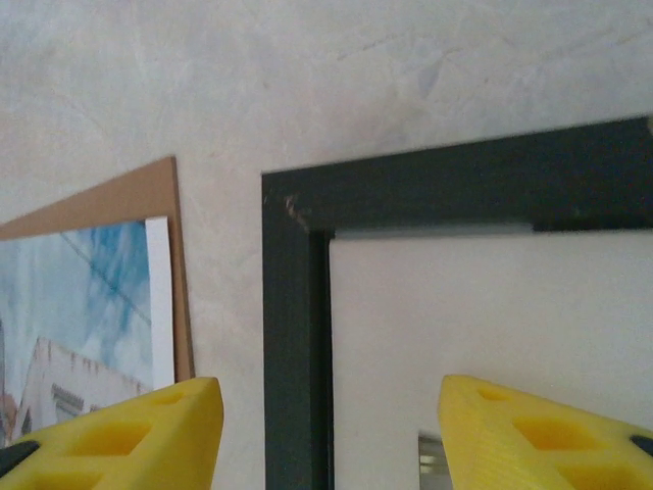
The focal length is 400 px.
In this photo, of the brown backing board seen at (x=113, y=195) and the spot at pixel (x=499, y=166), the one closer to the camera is the spot at pixel (x=499, y=166).
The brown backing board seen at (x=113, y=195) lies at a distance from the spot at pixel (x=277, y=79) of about 12 cm.
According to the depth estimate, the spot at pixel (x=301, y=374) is 12 cm from the camera.
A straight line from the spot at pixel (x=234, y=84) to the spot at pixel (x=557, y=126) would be 12 cm long.
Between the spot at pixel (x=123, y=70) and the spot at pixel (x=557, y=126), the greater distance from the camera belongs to the spot at pixel (x=123, y=70).
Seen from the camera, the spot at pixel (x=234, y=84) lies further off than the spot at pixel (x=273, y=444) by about 4 cm.
